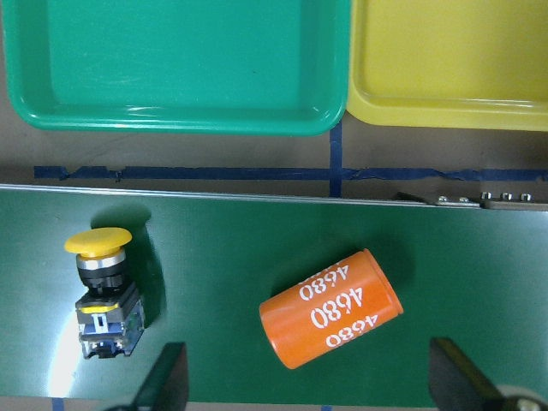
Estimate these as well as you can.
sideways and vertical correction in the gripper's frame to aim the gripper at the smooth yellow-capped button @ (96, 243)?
Left 4.8in, up 1.0in.
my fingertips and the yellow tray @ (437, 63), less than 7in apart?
No.
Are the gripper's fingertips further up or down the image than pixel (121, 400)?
Up.
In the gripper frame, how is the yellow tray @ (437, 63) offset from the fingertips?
Right 4.6in, up 6.0in, forward 7.0in.
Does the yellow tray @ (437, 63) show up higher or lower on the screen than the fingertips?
Higher.
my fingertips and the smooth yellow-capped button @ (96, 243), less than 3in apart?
No.
